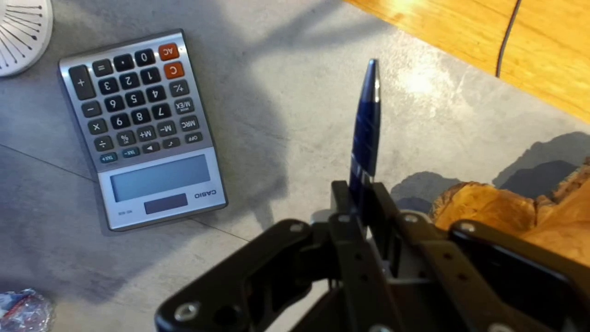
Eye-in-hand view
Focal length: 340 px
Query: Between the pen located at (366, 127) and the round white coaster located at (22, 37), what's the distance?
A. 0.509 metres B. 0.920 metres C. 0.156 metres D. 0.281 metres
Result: D. 0.281 metres
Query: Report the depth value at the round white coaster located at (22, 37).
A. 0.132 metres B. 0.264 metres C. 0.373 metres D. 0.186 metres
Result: B. 0.264 metres
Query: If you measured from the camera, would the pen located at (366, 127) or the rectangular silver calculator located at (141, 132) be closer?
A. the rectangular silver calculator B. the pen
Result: B. the pen
